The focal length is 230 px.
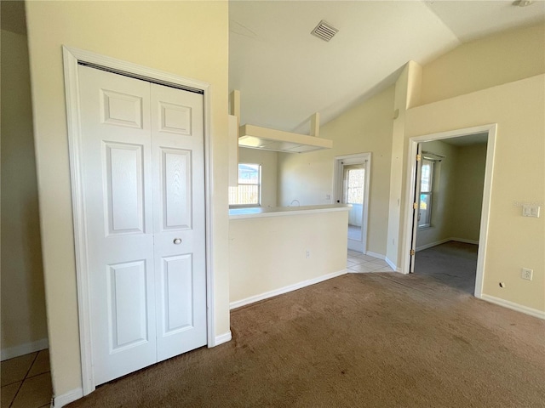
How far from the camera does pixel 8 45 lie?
159 cm

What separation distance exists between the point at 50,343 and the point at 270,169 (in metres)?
5.87

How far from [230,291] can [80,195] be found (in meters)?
1.69

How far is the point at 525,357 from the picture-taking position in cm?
182

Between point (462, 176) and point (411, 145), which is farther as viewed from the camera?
point (462, 176)

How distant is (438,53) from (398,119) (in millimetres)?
982

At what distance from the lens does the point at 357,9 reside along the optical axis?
237cm

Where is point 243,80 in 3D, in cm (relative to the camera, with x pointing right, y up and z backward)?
(-40, 175, -324)

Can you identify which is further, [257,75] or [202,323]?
[257,75]

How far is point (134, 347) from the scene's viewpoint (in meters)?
1.60

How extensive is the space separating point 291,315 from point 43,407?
1866 millimetres

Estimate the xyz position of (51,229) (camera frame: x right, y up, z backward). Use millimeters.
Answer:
(-1238, -141, -1287)

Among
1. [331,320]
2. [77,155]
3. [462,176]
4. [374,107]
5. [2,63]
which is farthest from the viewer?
[462,176]

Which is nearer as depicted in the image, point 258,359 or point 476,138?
point 258,359

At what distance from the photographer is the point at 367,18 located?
2494mm

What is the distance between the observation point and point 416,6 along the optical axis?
2.46 m

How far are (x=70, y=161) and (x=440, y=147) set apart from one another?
6.23 metres

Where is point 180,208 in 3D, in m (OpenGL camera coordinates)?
(-0.67, -0.03, -1.66)

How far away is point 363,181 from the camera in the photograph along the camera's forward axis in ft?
15.8

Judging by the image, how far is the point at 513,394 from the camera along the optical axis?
4.87 feet

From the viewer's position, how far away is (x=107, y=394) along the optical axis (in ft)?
4.75

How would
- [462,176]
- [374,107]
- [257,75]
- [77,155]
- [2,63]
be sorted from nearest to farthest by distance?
[77,155], [2,63], [257,75], [374,107], [462,176]

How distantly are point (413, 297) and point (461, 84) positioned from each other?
2993 mm
